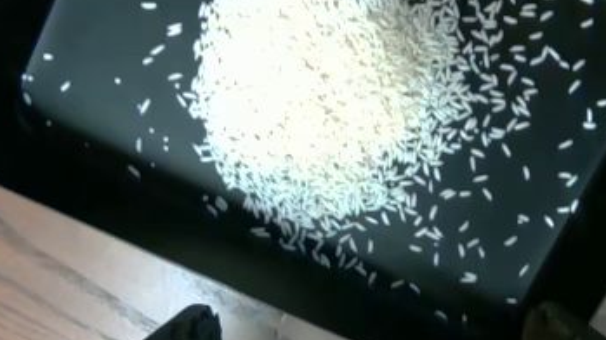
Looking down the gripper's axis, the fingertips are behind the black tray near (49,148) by 150 millimeters.
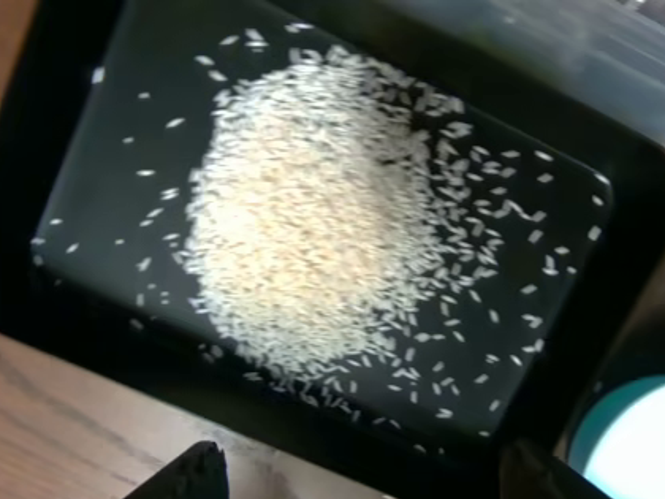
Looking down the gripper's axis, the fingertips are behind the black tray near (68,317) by 145 millimeters.
